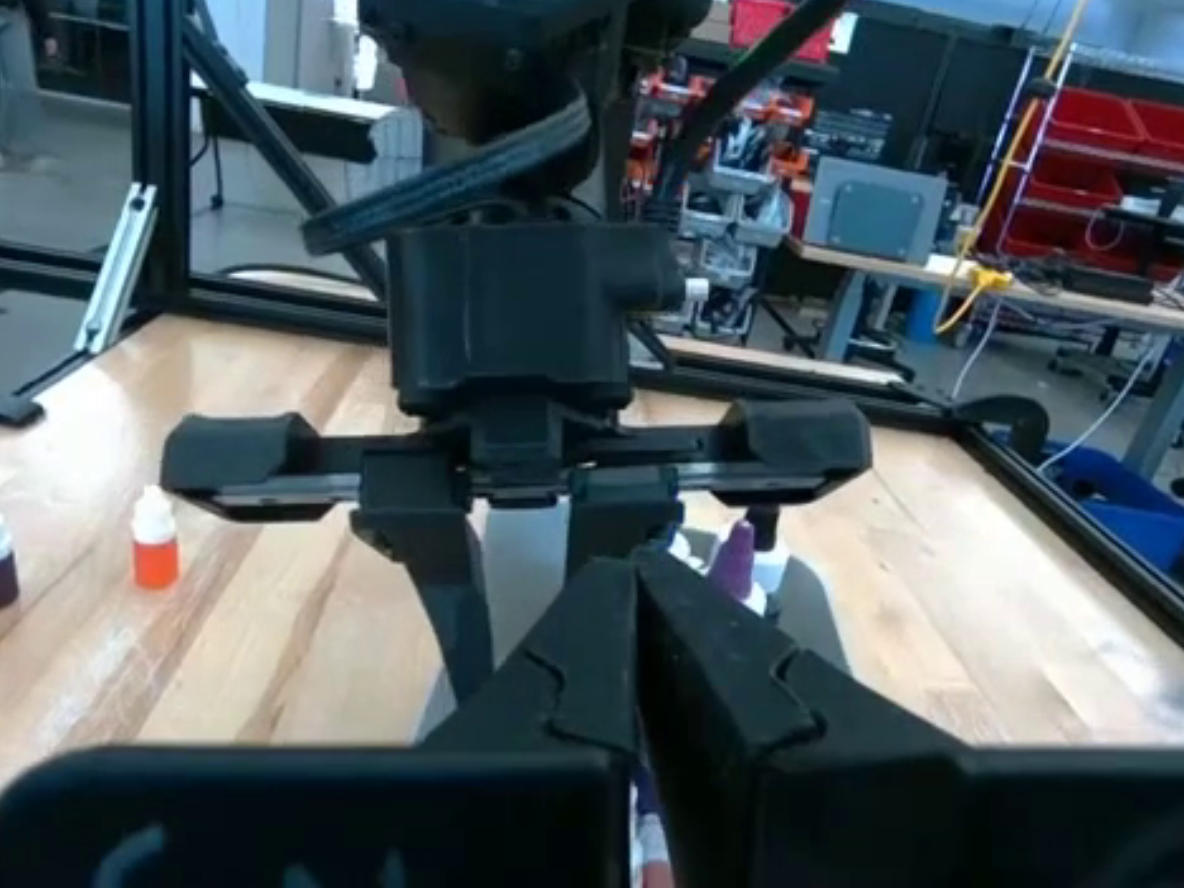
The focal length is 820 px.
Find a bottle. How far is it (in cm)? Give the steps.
Position in the image: (155, 550)
Opposite edges: (152, 486), (158, 587)
Apparent size = √((158 − 152)² + (587 − 486)²) = 101 px
Physical size ≈ 4.8 cm
Depth = focal length × physical size ÷ apparent size = 820 × 4.8 ÷ 101 = 39.0 cm
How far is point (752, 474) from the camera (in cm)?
21.7
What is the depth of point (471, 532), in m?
0.214
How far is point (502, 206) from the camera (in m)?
0.205
